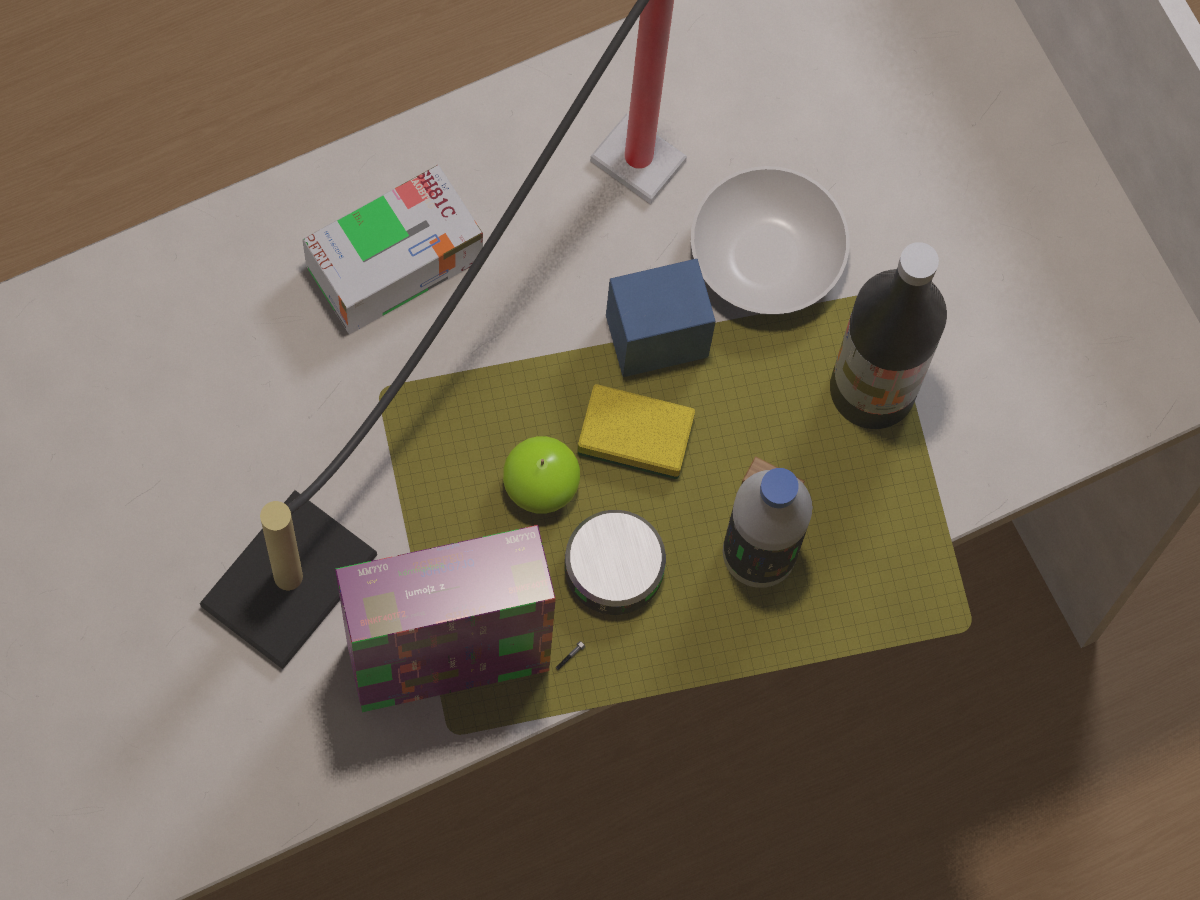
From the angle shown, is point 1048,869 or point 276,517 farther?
point 1048,869

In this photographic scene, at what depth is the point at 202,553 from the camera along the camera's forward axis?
8.686ft

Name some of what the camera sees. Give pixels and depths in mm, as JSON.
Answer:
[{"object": "box", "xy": [660, 317], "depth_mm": 2632}]

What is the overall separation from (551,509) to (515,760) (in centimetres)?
84.7

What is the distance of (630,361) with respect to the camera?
267.5cm

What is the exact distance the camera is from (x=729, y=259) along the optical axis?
274.4 centimetres

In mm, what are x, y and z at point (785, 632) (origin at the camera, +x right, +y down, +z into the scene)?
(157, 155, 2644)

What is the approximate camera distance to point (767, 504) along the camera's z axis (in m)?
2.495

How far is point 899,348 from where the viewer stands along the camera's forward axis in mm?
2521

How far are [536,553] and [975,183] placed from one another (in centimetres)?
61.6

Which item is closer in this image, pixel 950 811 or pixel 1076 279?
pixel 1076 279

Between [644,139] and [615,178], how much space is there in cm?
7.8

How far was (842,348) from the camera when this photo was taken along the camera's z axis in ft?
8.594

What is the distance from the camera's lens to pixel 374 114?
12.023 ft

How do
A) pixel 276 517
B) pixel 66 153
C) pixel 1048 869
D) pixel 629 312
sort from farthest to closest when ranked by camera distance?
pixel 66 153
pixel 1048 869
pixel 629 312
pixel 276 517

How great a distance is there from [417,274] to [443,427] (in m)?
0.134

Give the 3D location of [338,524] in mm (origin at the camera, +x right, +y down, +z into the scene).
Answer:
(-222, 63, 2645)

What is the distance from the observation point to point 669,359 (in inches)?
106.17
